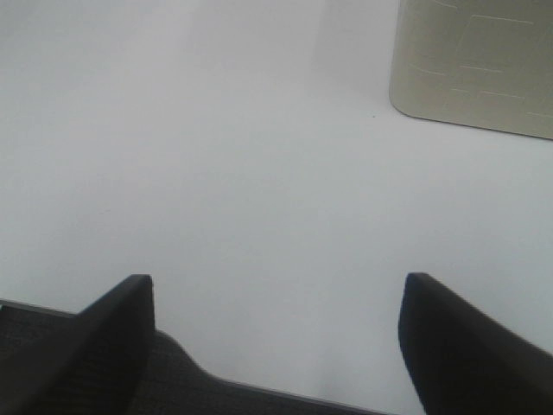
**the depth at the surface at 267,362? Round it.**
0.32 metres.

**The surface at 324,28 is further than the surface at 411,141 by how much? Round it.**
0.10 metres.

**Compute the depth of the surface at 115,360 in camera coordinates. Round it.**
0.09 metres.

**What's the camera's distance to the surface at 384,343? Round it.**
0.32 metres.

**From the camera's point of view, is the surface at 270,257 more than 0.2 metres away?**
Yes.

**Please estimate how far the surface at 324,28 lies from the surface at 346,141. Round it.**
0.18 metres.

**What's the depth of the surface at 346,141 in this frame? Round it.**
0.43 metres.

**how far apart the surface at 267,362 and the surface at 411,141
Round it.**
0.25 metres.

